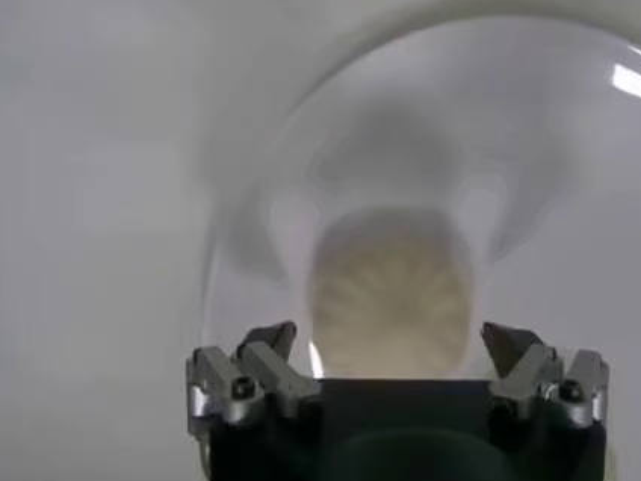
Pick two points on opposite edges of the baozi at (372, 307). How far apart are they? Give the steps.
Actual size ≈ 8.4 cm
Endpoints: (310, 307), (469, 307)
Size in the image = 469 - 310 = 159 px
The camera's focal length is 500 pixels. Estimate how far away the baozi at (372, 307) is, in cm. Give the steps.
Distance from the camera = focal length · actual size / size in the image = 500 · 8.4 / 159 = 26.4 cm
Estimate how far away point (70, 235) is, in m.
0.256
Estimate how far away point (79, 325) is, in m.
0.256
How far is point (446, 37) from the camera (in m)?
0.237
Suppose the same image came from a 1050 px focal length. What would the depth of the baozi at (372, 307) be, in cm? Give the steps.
Distance from the camera = focal length · actual size / size in the image = 1050 · 8.4 / 159 = 55.5 cm
